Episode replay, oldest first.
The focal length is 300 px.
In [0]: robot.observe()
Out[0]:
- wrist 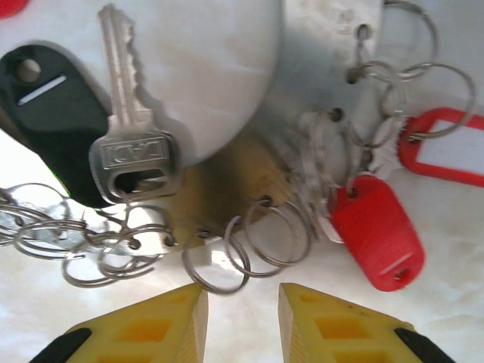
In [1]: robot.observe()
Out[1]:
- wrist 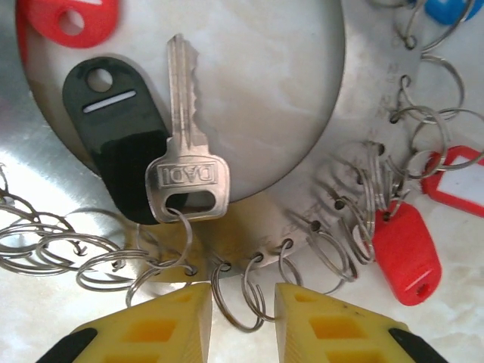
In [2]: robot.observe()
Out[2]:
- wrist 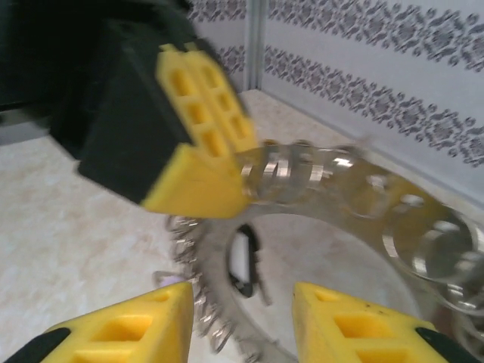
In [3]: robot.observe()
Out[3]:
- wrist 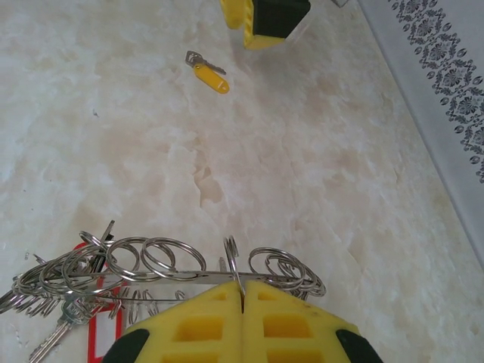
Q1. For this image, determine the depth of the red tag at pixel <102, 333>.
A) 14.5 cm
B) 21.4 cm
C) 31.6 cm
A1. B

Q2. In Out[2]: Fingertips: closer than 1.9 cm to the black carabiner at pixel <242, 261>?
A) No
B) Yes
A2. A

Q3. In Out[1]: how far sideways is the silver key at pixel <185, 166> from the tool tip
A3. Left: 1.7 cm.

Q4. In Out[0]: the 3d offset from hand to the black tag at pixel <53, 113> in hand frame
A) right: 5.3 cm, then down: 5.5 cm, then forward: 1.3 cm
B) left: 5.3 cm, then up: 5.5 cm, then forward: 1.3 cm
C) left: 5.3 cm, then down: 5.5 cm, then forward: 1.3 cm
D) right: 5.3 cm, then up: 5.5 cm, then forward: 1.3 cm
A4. B

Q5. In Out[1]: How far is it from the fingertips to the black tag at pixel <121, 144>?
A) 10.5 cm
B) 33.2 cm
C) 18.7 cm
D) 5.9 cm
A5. D

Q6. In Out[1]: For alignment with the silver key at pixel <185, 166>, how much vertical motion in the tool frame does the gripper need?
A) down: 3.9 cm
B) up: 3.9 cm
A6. B

